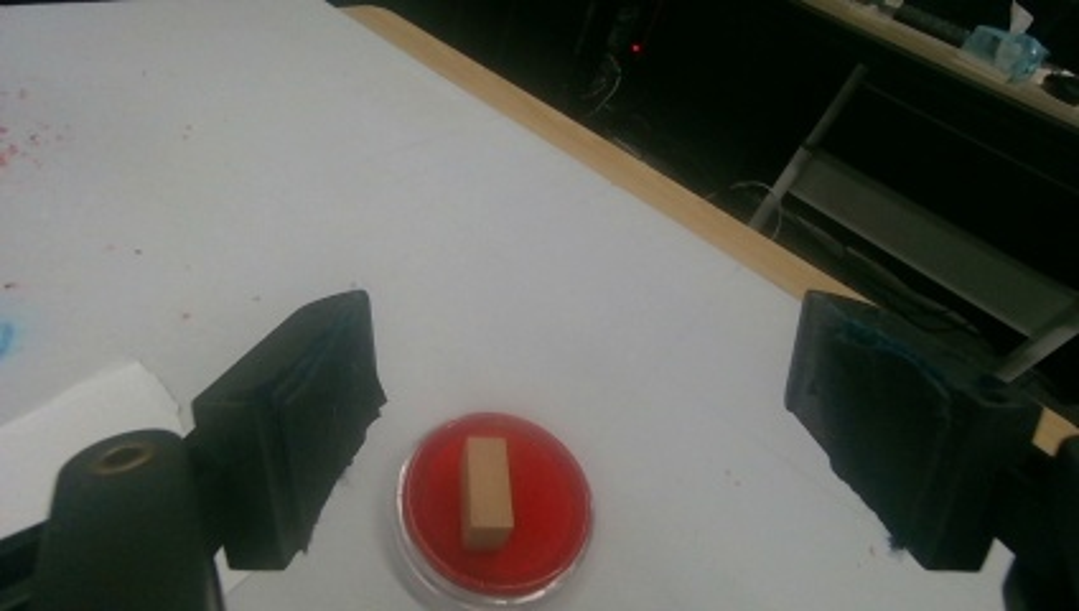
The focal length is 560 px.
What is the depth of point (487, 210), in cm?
37.8
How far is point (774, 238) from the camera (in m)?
1.685
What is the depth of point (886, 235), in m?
1.505
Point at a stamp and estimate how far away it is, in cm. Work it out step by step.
Location: (487, 492)
Edge pixels: (488, 439), (488, 551)
Span in the image = 551 − 439 = 112 px
True span ≈ 3.9 cm
Depth = focal length × true span / span in the image = 560 × 3.9 / 112 = 19.5 cm
